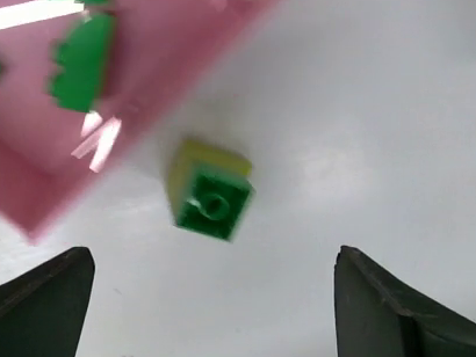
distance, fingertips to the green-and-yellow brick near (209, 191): 8.2cm
